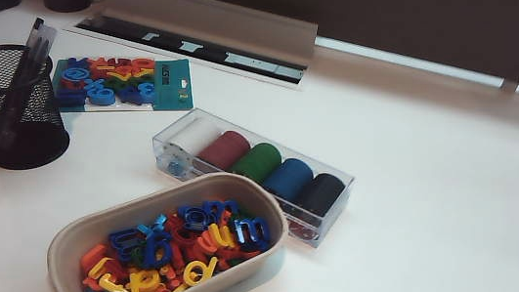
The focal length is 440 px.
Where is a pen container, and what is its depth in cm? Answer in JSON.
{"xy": [19, 122], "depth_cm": 44.0}
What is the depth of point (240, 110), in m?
0.596
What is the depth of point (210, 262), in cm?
37.9
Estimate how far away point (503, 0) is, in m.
0.628
